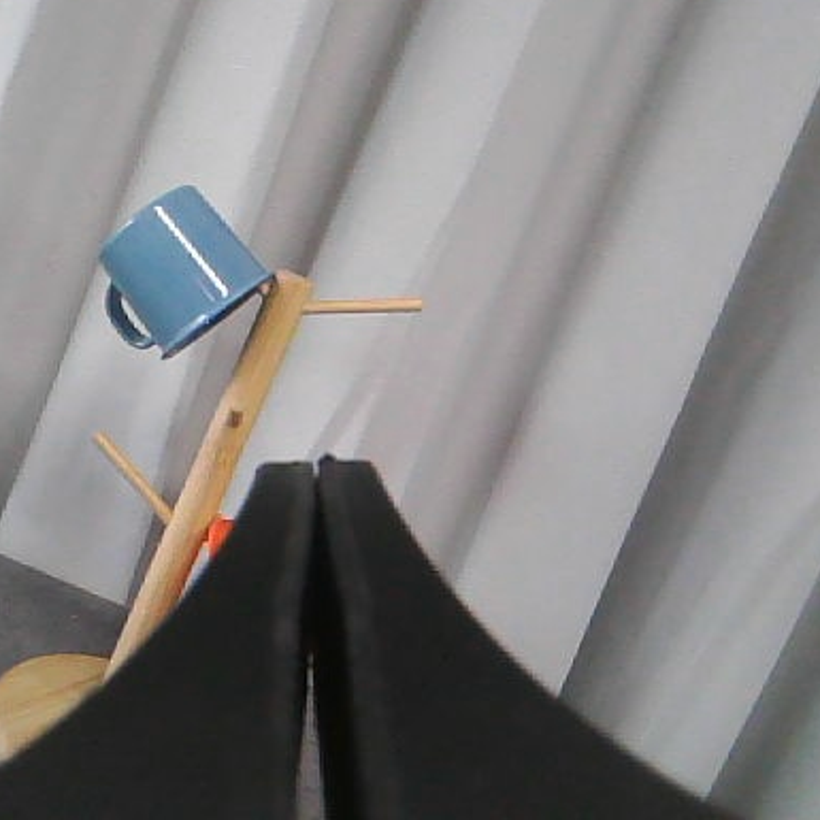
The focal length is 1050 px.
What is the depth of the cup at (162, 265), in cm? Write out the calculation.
Physical size ≈ 6.8 cm
Opposite edges: (126, 224), (215, 325)
Size in pixels = √((215 − 126)² + (325 − 224)²) = 135 px
Depth = focal length × physical size / size in pixels = 1050 × 6.8 / 135 = 52.9 cm
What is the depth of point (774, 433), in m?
0.699
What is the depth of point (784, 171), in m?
0.705
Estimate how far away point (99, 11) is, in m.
0.694
